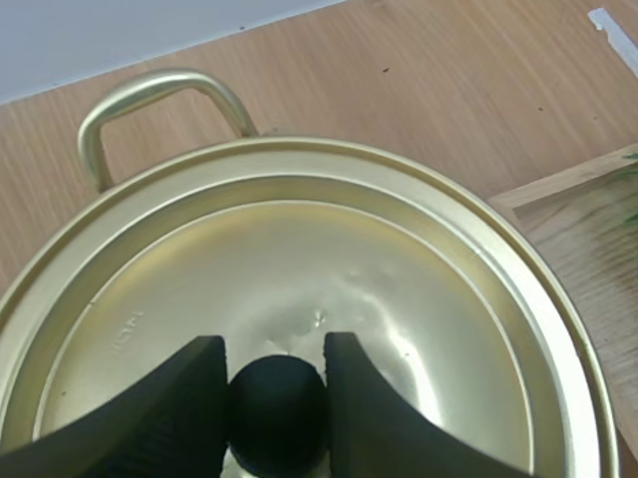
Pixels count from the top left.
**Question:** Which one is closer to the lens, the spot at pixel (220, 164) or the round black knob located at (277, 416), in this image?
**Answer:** round black knob located at (277, 416)

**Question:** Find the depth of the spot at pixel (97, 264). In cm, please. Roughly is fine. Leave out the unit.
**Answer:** 16

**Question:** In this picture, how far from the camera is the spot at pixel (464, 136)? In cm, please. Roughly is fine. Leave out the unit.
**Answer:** 26

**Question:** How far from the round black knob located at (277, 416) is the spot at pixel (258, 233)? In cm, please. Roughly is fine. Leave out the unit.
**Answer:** 6

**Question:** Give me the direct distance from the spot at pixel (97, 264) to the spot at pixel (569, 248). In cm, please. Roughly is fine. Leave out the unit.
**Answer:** 19

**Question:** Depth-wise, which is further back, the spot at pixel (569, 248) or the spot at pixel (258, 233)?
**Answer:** spot at pixel (569, 248)

